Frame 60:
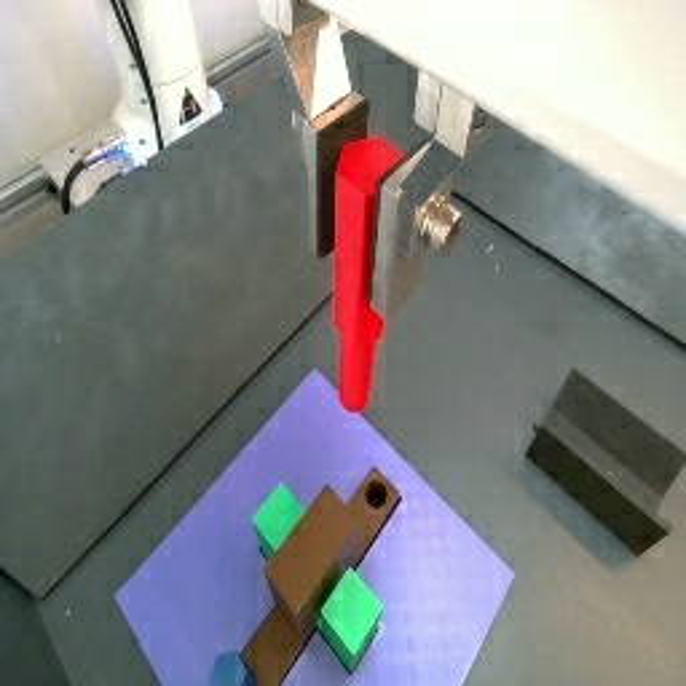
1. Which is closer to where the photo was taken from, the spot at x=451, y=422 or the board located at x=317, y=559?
board located at x=317, y=559
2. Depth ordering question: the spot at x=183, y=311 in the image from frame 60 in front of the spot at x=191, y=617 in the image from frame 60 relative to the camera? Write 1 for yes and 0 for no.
0
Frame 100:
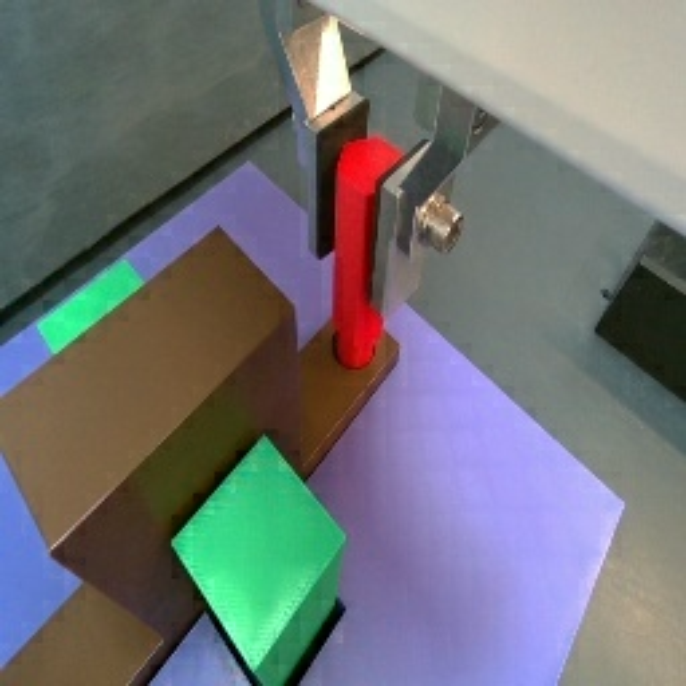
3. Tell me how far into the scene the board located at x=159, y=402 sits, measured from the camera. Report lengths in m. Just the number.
0.087
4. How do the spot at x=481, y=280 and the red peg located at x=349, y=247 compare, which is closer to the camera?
red peg located at x=349, y=247
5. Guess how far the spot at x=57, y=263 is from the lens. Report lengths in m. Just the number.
0.267
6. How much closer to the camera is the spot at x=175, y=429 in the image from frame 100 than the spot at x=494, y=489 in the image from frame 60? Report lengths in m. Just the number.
0.343
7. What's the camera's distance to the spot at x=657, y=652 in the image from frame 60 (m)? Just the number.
0.358
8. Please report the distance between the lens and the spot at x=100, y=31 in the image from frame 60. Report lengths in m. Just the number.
0.798
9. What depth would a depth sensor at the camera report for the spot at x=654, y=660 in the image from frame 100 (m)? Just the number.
0.188
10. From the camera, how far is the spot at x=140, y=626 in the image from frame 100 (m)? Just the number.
0.128
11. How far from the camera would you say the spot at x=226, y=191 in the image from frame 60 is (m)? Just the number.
0.468
